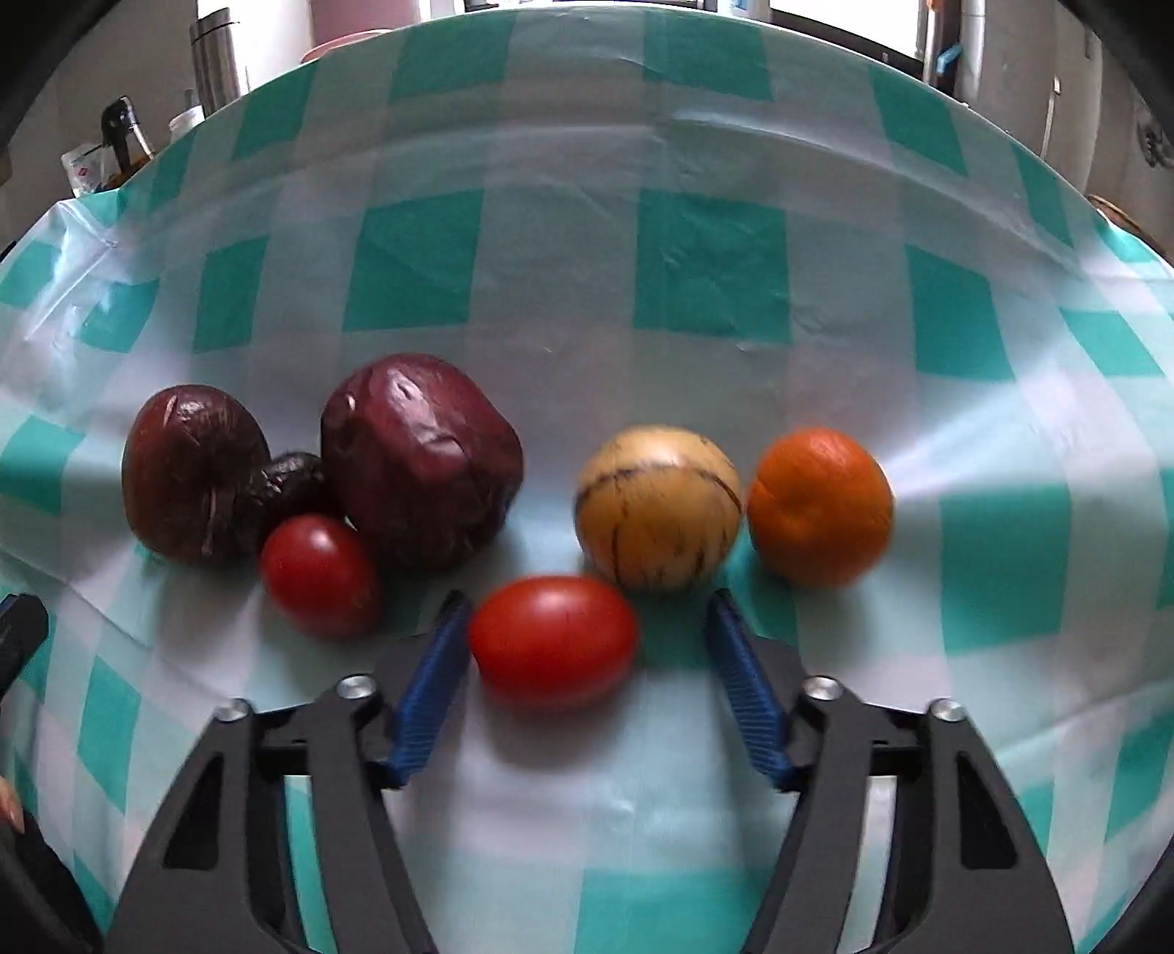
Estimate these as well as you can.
Input: If columns are counted from the image's right edge, is the tomato at x=552, y=641's column number minus the orange at x=820, y=507's negative or positive?
Output: positive
Input: If one sentence says the orange at x=820, y=507 is not left of centre and another says the orange at x=820, y=507 is not right of centre, which sentence is wrong, the second or the first?
Output: the second
